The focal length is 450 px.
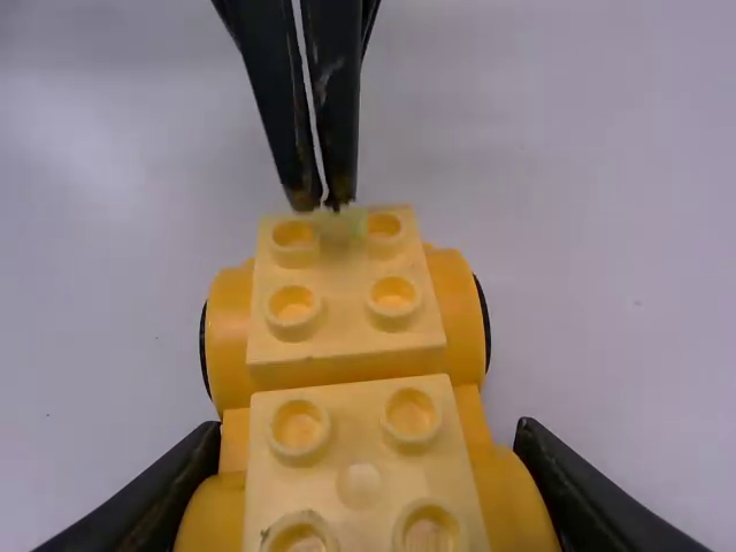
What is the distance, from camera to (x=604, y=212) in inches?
5.86

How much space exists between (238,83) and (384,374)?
187mm

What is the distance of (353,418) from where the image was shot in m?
0.074

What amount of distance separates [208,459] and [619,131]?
183 mm

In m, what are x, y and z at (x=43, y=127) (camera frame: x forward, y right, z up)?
(0.202, -0.147, 0.070)

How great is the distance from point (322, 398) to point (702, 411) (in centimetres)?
9.3

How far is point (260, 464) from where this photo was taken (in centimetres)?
7.0

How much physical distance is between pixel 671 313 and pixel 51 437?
16.5cm

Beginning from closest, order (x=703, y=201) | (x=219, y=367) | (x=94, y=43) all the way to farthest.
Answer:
(x=219, y=367) < (x=703, y=201) < (x=94, y=43)

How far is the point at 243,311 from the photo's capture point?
9.3cm

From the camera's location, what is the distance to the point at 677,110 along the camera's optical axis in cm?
18.3

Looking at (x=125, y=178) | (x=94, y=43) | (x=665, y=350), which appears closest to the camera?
(x=665, y=350)

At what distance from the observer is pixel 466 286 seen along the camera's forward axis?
0.096m

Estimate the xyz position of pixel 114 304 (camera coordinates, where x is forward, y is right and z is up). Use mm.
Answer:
(136, -77, -7)

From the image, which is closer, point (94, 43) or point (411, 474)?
point (411, 474)

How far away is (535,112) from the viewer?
0.613 ft

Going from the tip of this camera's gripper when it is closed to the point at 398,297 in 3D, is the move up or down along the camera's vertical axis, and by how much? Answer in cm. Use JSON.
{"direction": "up", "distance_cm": 3.2}

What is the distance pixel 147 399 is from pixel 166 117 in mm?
138

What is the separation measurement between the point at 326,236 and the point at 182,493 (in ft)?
0.172

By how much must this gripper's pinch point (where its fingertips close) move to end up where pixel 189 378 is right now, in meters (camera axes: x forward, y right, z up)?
(0.024, -0.048, 0.009)

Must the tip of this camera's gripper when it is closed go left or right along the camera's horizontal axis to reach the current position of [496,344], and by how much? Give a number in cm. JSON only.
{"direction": "right", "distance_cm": 3.3}

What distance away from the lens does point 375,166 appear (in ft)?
0.559

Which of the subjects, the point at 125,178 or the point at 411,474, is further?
the point at 125,178

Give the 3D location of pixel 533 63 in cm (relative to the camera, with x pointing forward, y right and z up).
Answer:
(21.2, 7.7, 10.3)

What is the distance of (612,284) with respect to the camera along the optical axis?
0.130m

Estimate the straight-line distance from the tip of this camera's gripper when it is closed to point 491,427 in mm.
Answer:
31

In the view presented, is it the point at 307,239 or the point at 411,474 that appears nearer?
the point at 411,474
